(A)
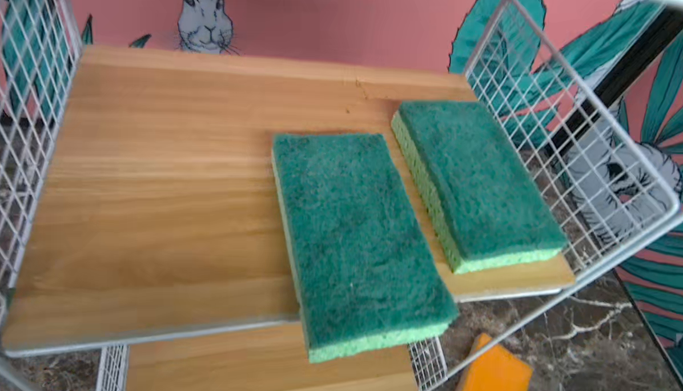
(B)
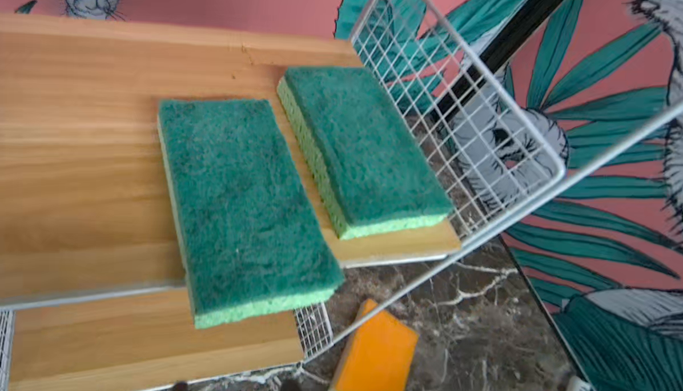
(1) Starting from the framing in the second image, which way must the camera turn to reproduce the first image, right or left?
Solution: Left
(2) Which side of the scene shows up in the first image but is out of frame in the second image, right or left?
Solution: Left
